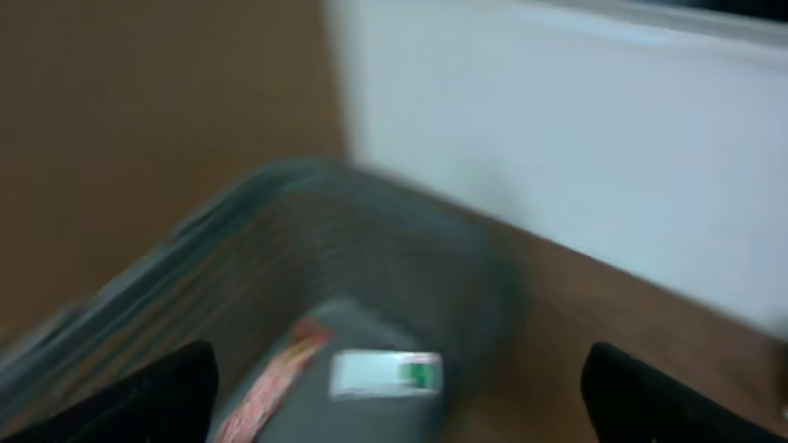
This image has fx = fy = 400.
Prompt: Is the white-and-green pack's width under 6in?
[a] Yes
[b] No
Response: a

Prompt: Need to know how long the white-and-green pack is before moving on.
[a] 5.8in
[b] 3.4in
Response: a

Prompt: I need the actual distance from the white-and-green pack at (x=384, y=374) to the red wrapper at (x=277, y=368), not the on-screen one.
[a] 11.6in
[b] 24.0in
[c] 5.6in
[d] 2.7in
Response: c

